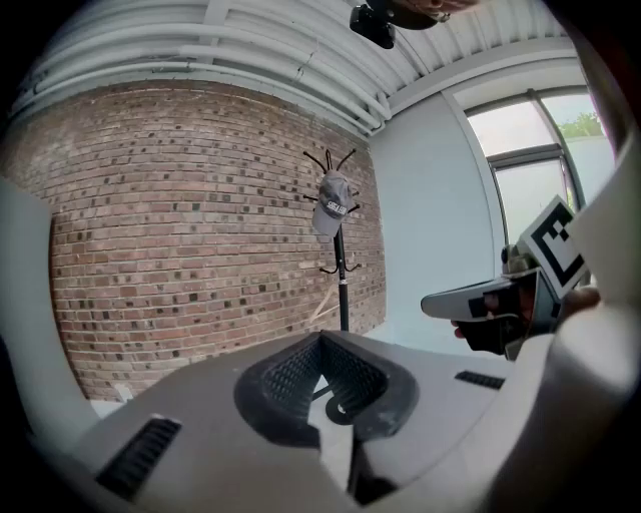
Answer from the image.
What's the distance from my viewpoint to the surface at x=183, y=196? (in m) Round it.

0.6

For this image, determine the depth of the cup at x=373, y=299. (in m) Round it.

not in this picture

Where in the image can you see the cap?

x=335, y=204

